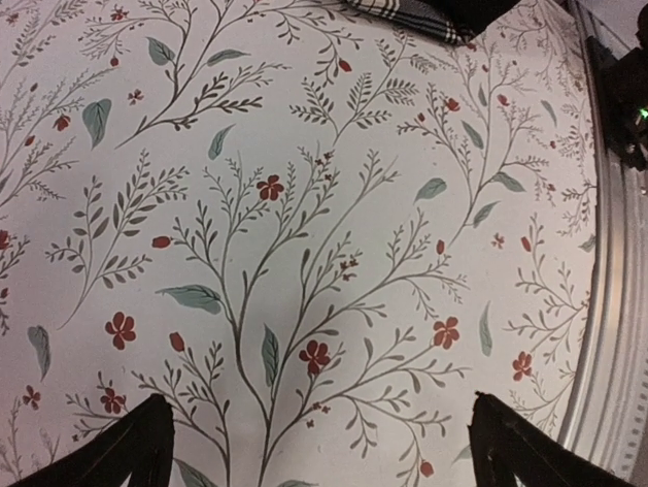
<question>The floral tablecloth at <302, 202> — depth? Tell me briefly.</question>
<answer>Relative to the camera, the floral tablecloth at <302, 202> sits at a depth of 18.2cm.</answer>
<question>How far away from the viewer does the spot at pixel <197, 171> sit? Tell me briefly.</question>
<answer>In this image, the depth of the spot at pixel <197, 171> is roughly 17.4cm.</answer>
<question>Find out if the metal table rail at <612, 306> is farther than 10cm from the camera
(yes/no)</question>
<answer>Yes</answer>
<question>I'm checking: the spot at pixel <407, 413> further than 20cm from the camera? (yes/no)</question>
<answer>No</answer>
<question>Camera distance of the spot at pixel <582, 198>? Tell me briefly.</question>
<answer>The spot at pixel <582, 198> appears at a camera distance of 23.5cm.</answer>
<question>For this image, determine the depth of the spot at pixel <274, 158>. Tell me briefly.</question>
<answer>Along the camera's viewing axis, the spot at pixel <274, 158> is 18.5cm out.</answer>
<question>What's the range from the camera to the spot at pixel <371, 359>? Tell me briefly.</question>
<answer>The distance from the camera to the spot at pixel <371, 359> is 17.0cm.</answer>
